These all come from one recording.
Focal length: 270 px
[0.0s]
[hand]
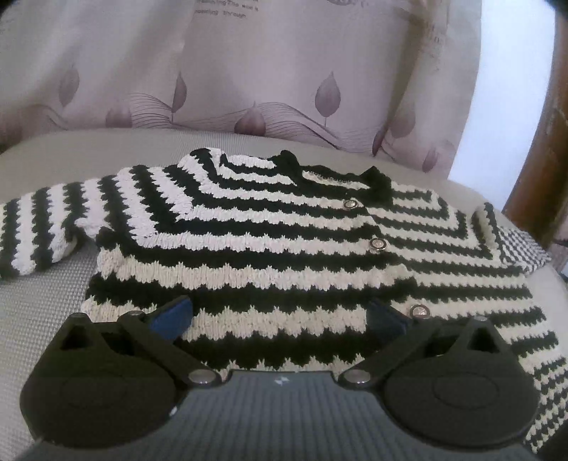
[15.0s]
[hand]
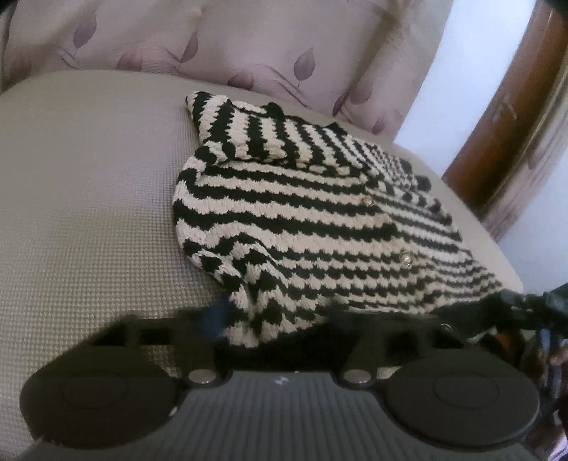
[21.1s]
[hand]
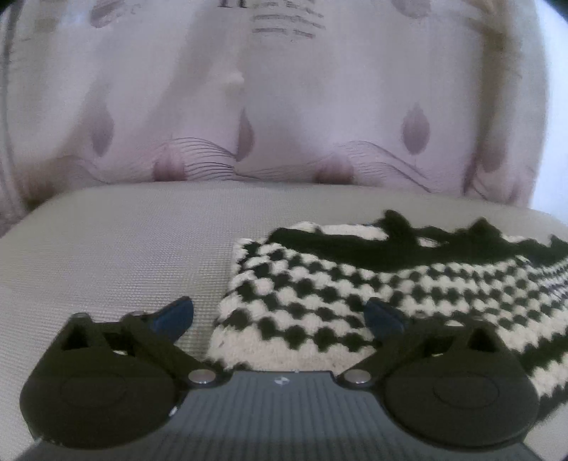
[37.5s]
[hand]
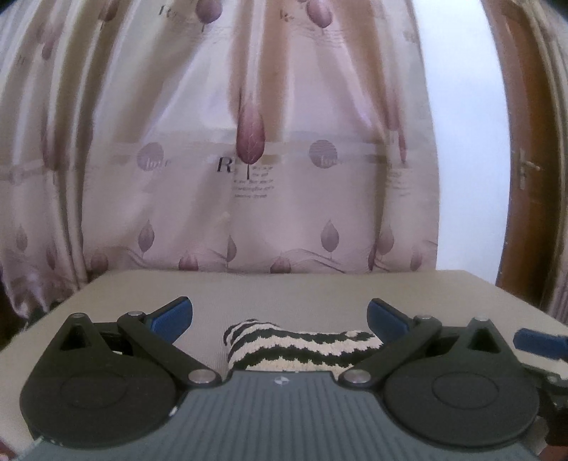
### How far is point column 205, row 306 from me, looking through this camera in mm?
That's 558 millimeters.

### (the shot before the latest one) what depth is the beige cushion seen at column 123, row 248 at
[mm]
Roughly 241 millimeters.

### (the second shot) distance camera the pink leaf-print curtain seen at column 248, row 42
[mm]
Roughly 442 millimeters.

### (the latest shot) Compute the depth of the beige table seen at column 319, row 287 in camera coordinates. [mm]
Close to 654 millimeters.

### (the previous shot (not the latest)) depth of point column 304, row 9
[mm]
238 millimeters.

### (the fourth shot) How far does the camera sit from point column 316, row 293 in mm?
Its depth is about 627 millimeters.

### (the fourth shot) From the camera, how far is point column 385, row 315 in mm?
109 millimeters or so.

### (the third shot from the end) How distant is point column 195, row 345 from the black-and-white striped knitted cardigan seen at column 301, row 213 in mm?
Somewhere around 195 millimeters.

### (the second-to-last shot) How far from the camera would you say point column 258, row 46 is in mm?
264 millimeters from the camera.

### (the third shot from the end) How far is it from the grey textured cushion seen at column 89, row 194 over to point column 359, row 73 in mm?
approx 649 millimeters

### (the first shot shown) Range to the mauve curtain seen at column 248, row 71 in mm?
Roughly 376 millimeters.

